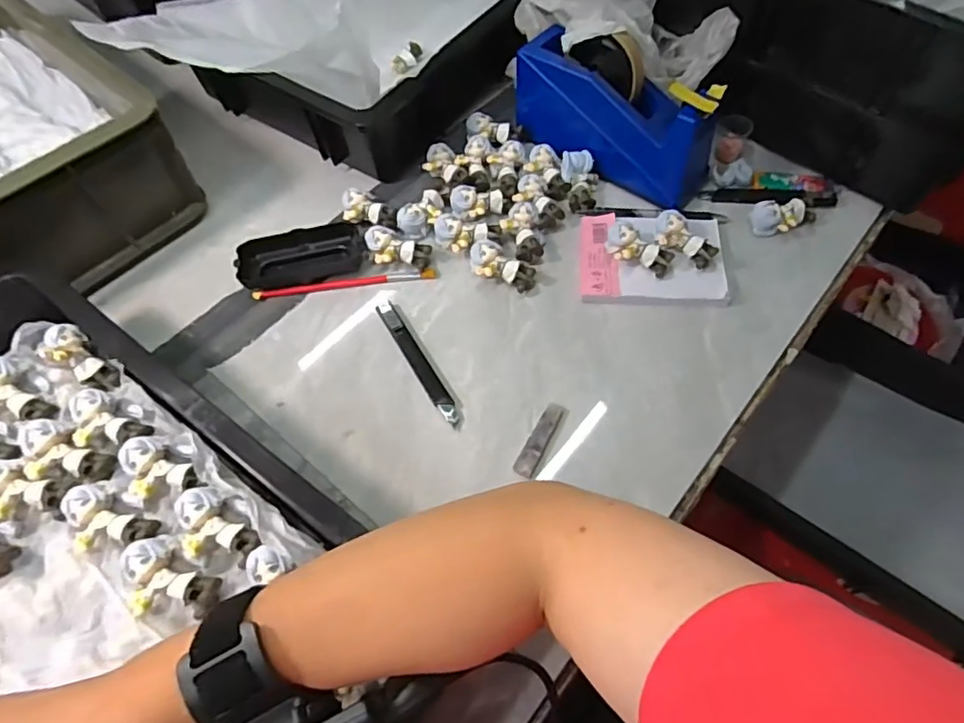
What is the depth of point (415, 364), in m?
0.46
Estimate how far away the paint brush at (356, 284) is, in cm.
50.5
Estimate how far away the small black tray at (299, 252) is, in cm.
51.3
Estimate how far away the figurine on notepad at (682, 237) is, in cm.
50.2
